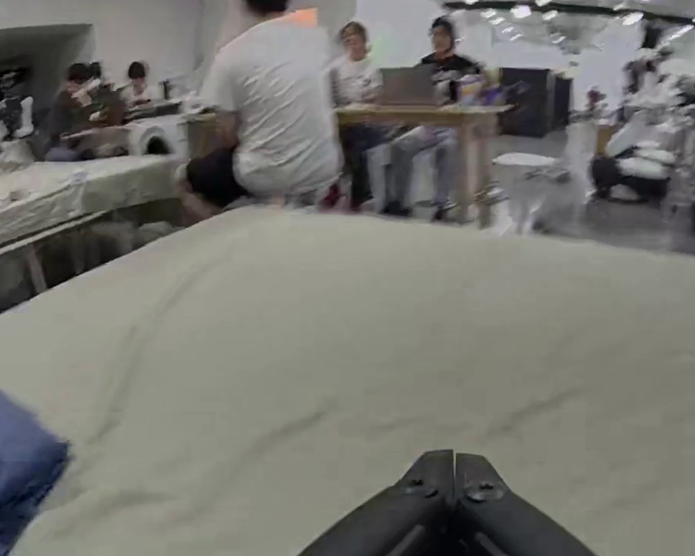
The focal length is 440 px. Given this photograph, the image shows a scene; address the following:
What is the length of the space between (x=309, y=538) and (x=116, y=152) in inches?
128.42

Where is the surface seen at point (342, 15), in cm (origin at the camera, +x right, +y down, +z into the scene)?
(-28.8, -413.1, 624.9)

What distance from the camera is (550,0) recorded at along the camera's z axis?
607.3 centimetres

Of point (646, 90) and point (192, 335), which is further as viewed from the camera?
point (646, 90)

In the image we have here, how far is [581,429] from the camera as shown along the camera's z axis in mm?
405

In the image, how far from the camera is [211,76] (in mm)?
1590

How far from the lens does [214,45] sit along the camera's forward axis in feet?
22.57

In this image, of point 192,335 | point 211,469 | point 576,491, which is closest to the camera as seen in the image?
point 576,491

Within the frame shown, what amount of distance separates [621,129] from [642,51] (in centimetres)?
70.4

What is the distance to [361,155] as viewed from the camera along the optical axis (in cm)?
275.3

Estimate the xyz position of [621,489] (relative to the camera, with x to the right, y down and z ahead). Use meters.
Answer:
(0.242, 0.204, 0.321)

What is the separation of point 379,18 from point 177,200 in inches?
238.55

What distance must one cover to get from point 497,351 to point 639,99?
3333mm

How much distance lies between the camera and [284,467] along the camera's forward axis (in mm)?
413

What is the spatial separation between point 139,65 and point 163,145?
1643 millimetres

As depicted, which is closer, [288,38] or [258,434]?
[258,434]

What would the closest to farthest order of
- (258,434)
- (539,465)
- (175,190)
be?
(539,465) → (258,434) → (175,190)

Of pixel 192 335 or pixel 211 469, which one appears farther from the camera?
pixel 192 335

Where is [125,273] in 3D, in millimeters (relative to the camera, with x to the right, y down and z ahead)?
(-506, -7, 932)

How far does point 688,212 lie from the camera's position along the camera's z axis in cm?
266.0

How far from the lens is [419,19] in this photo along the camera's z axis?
718.8cm

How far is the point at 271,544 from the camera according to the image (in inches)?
13.02

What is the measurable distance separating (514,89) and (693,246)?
18.167ft
